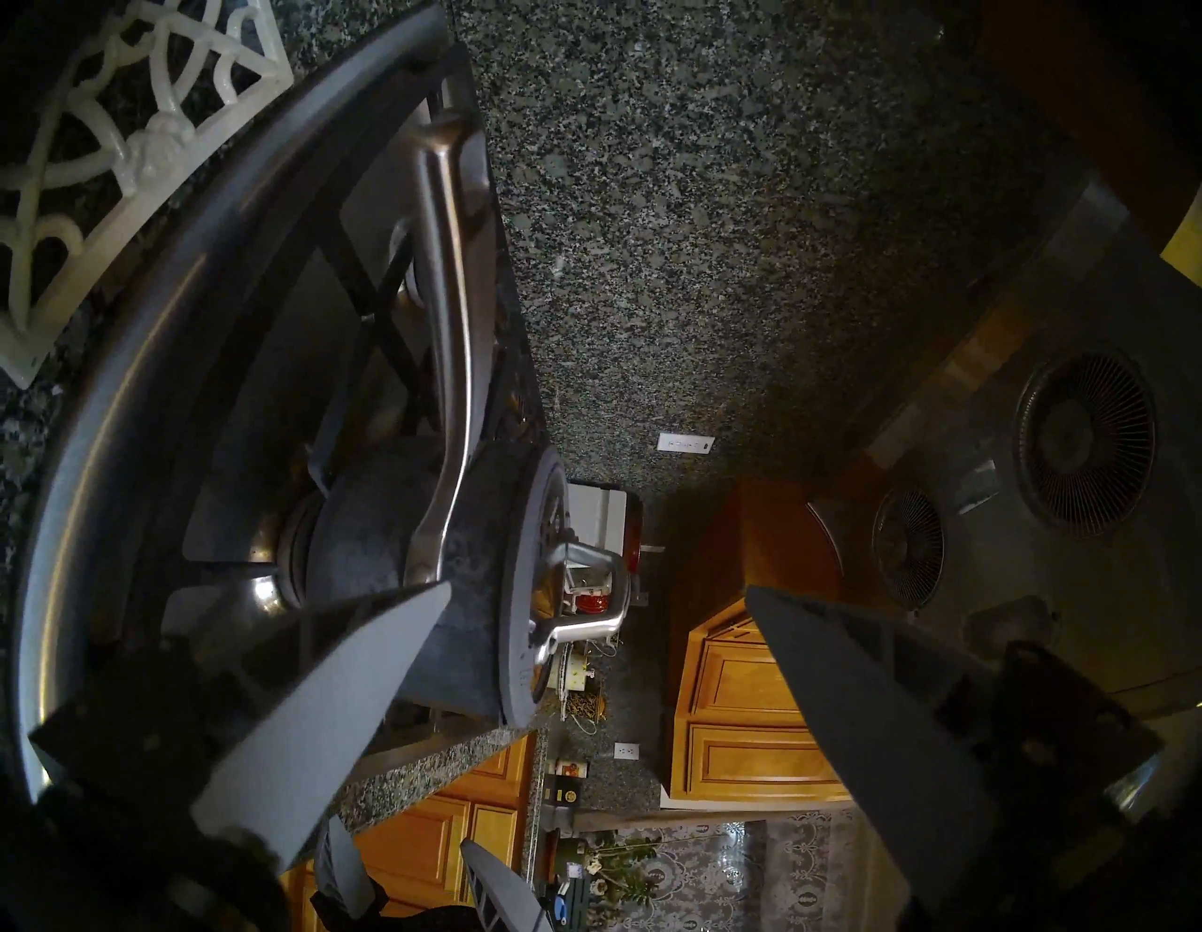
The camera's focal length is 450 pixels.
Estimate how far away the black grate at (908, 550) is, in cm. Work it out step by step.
True size ≈ 19.6 cm
Endpoints: (901, 492), (916, 608)
Size in pixels = sqrt((916 - 901)^2 + (608 - 492)^2) = 117 px
Distance from the camera = focal length * true size / size in pixels = 450 * 19.6 / 117 = 75.4 cm
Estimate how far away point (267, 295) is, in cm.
16.0
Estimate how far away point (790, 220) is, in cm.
47.7
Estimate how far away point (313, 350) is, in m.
0.214
